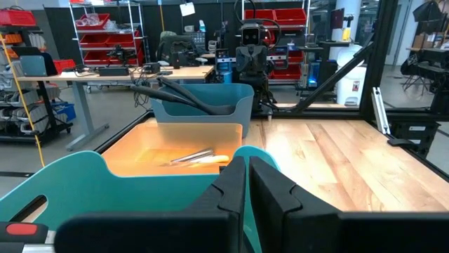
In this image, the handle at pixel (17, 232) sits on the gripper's left.
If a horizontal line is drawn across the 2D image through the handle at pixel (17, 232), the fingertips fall above it.
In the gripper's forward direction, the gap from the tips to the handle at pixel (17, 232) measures 1.8in.
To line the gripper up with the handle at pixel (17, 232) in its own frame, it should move 7.1in to the left and 3.4in down.
